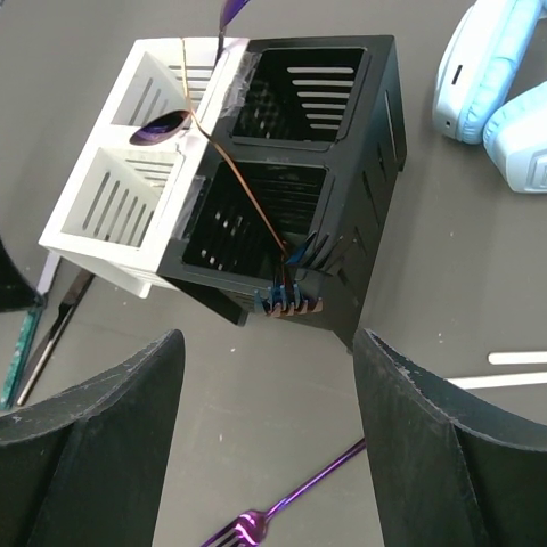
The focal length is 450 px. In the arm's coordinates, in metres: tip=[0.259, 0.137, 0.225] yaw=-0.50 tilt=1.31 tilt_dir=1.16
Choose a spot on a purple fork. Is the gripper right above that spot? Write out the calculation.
Purple fork: at (247, 530)
Spot straight below the gripper: (361, 416)
Error right in the picture ~ -0.090 m
Error up in the picture ~ -0.078 m
Picture right, in the arm's axes = (cos(yaw), sin(yaw)) = (cos(-0.50), sin(-0.50)) = (0.878, -0.479)
Picture up, in the arm's axes = (-sin(yaw), cos(yaw)) = (0.479, 0.878)
Move = error right * picture right + error up * picture up = -0.090 * (0.878, -0.479) + (-0.078) * (0.479, 0.878) = (-0.116, -0.025) m
Target = tip + move = (0.259, 0.137) + (-0.116, -0.025) = (0.143, 0.112) m
Length of the move = sqrt((-0.116)**2 + (-0.025)**2) = 0.119 m
Lined up (within 0.02 m)? 0.119 >= 0.02, so no
